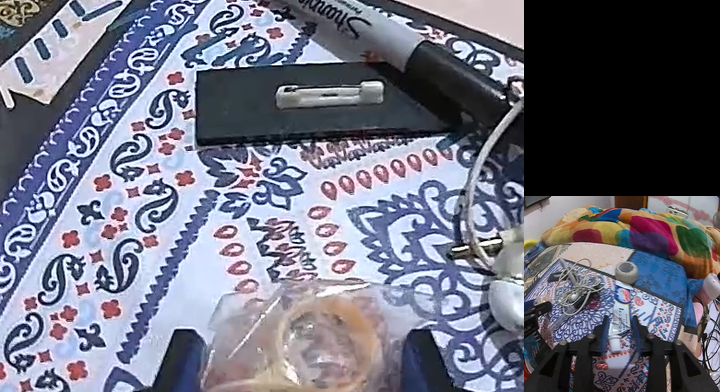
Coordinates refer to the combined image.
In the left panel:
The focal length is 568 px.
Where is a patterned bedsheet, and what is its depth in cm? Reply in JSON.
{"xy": [83, 210], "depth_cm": 14.2}
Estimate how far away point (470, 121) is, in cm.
16.1
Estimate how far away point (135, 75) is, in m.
0.17
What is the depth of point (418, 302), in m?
0.14
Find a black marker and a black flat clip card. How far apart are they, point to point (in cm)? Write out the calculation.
Black marker: pixel (378, 41), depth ≈ 16.0 cm
Black flat clip card: pixel (314, 105), depth ≈ 15.8 cm
Difference in the image plane ≈ 2.7 cm
Depth difference = 16.0 - 15.8 = 0.2 cm
Distance = √(difference in the image plane² + depth difference²) = √(2.7² + 0.2²) = 2.7 cm
